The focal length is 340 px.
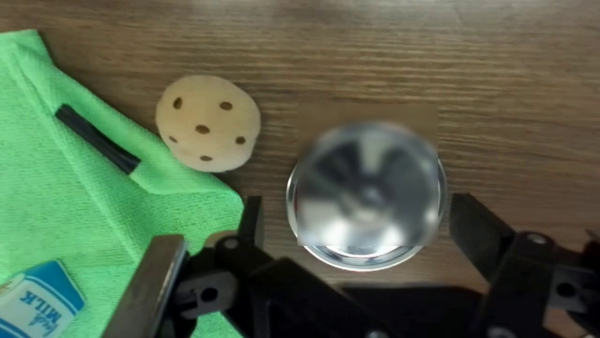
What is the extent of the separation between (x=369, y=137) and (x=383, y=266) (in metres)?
0.086

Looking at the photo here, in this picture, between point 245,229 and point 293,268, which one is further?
point 245,229

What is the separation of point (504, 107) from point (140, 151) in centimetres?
21.4

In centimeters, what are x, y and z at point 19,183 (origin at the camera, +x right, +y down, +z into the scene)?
(-17.6, 0.8, 21.7)

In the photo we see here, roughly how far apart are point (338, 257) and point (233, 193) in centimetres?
7.9

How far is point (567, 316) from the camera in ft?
0.782

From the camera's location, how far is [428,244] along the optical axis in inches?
8.86

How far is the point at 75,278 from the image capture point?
0.771 ft

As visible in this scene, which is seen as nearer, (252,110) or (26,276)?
(252,110)

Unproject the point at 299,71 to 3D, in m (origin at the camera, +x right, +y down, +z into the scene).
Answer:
(0.000, -0.057, 0.198)

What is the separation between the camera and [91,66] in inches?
7.90

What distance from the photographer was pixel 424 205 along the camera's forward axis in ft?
0.694

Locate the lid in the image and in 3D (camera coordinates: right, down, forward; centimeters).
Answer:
(368,197), at (4.1, 1.7, 21.0)

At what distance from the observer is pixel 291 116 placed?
0.205m

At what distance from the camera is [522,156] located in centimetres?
20.7

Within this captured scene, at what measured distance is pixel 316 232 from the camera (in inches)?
8.60

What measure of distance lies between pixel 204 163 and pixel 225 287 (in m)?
0.090

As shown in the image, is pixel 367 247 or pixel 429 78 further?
pixel 367 247
